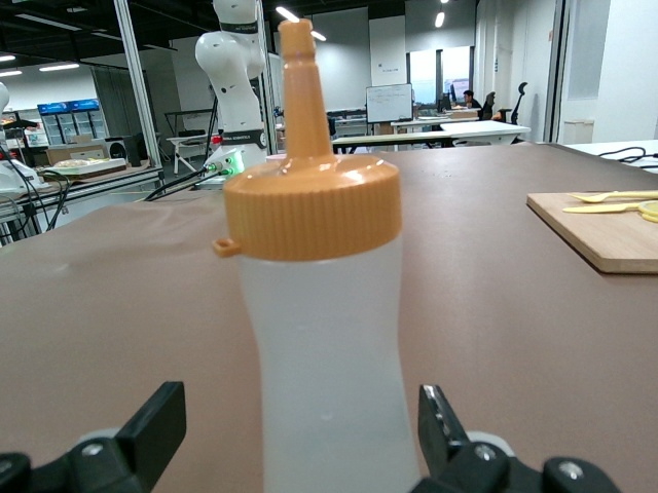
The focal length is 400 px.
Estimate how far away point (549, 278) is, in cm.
40.3
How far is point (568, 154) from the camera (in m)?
1.24
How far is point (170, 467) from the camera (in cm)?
21.4
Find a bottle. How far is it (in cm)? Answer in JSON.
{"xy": [314, 215], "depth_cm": 9.5}
